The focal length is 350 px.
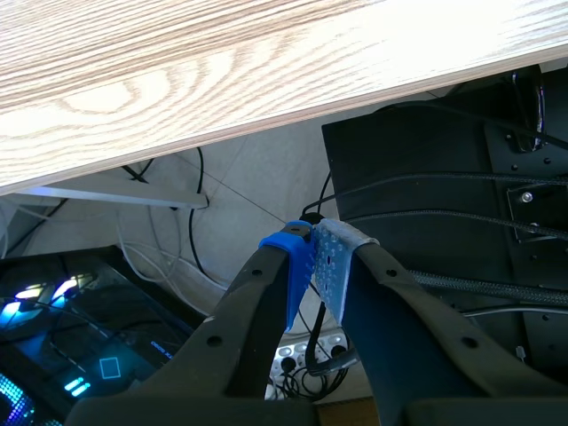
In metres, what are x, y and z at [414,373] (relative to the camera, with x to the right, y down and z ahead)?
(0.028, 0.033, 0.075)

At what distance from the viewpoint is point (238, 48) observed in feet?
0.511

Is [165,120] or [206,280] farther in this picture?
[206,280]

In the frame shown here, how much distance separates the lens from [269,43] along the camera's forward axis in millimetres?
154

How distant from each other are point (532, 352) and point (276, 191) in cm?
63.7

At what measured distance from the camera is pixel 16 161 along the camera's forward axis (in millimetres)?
174

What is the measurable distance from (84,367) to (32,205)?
51.6 cm

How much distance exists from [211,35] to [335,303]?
13.0cm

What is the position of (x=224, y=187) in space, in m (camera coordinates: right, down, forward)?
(-0.158, -0.085, 0.902)

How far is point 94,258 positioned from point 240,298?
0.886 m

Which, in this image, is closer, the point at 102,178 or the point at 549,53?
the point at 549,53

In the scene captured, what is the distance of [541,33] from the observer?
13.8 centimetres

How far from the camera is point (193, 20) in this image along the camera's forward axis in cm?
15.9

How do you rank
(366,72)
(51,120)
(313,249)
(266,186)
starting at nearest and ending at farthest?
(313,249)
(366,72)
(51,120)
(266,186)

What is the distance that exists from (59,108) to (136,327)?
758mm

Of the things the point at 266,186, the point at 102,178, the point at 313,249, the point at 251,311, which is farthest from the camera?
the point at 266,186

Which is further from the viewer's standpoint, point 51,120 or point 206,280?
point 206,280

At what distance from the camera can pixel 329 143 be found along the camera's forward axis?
37.6cm

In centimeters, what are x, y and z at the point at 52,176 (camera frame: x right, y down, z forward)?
(-11.7, -2.2, 17.3)

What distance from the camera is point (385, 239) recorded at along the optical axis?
36.6cm

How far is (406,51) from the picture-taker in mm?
145

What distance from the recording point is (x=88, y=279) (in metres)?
0.840

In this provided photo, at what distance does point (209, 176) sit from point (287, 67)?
0.782 m
